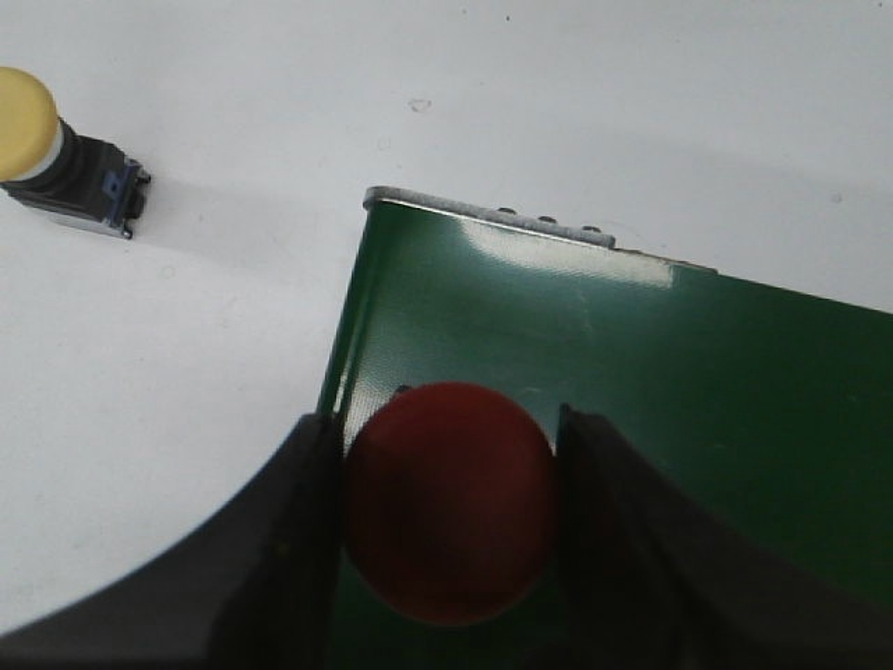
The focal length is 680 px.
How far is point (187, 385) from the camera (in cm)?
27.7
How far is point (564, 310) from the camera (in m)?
0.213
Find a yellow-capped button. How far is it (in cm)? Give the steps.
Position in the image: (29, 117)
Opposite edges: (29, 74), (29, 170)
Size in pixels = 170 − 74 = 96 px
Real size ≈ 3.3 cm
Depth = focal length × real size ÷ size in pixels = 680 × 3.3 ÷ 96 = 23.4 cm
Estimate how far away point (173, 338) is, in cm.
28.1
